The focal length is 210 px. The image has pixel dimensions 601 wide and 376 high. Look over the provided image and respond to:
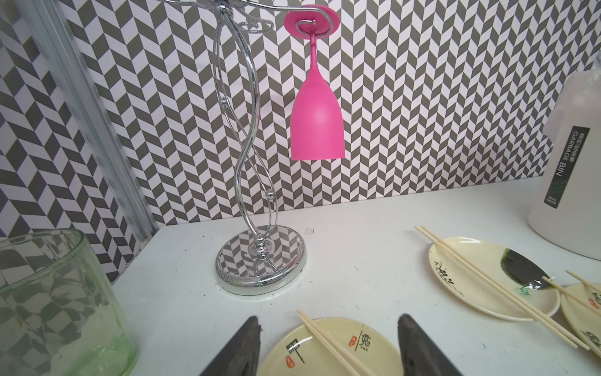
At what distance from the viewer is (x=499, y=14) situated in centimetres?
44.1

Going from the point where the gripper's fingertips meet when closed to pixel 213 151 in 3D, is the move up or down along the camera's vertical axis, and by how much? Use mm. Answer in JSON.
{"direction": "up", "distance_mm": 151}

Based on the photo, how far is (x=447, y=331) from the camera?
0.252 metres

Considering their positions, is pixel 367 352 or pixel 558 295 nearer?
pixel 367 352

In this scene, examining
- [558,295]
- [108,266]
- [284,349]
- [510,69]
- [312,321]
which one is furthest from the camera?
[510,69]

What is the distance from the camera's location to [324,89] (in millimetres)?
287

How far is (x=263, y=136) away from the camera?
0.460 m

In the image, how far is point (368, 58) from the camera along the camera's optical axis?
0.434m

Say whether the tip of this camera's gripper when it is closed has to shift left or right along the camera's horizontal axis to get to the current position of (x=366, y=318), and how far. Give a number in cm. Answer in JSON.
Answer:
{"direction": "right", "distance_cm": 6.0}

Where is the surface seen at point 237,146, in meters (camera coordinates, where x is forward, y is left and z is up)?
(0.451, 0.176, 0.112)

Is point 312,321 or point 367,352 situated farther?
point 312,321

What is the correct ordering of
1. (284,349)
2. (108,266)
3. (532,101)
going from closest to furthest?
(284,349) → (108,266) → (532,101)

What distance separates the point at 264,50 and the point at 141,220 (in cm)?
42.1

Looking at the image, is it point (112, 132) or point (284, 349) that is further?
point (112, 132)

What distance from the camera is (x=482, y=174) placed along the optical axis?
61.6 cm

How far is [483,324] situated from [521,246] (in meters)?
0.209

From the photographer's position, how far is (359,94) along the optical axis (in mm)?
461

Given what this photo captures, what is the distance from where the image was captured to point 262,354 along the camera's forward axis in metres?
0.235

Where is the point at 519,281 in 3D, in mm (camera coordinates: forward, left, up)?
(306, -292, -107)

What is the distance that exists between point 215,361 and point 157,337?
276mm

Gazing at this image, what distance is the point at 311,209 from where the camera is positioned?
1.666ft

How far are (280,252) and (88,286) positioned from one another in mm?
221

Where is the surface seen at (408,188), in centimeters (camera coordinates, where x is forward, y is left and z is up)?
(58.9, -24.8, 3.7)

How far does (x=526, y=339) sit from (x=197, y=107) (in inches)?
23.32

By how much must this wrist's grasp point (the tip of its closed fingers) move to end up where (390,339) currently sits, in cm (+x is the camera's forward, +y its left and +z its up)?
(15.1, -8.3, -9.9)

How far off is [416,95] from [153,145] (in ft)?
1.877

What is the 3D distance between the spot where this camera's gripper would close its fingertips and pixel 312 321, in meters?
0.182
